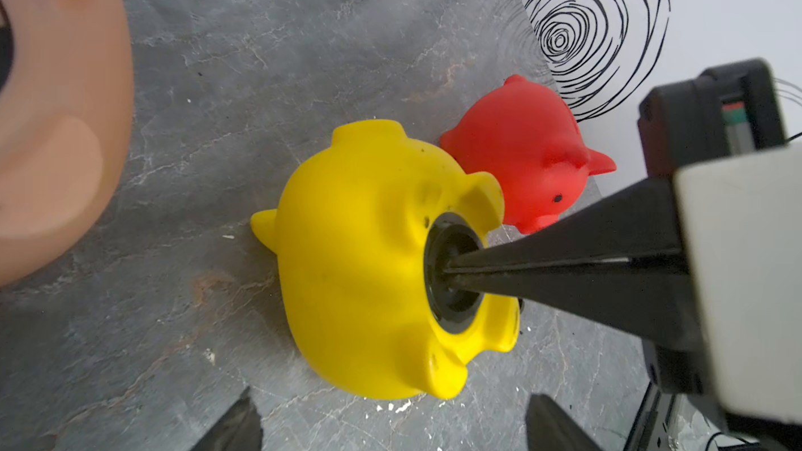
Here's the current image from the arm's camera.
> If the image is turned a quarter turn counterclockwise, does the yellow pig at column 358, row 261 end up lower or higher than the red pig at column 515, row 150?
Lower.
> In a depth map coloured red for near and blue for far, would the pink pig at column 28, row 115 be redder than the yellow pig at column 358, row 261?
Yes.
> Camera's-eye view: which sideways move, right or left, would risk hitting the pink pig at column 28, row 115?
Left.
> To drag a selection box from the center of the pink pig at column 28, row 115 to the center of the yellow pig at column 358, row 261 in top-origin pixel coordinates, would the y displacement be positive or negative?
Positive.
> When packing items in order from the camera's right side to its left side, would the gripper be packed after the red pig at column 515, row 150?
Yes.
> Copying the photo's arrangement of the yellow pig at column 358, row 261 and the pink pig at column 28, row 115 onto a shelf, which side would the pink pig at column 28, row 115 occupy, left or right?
Left.
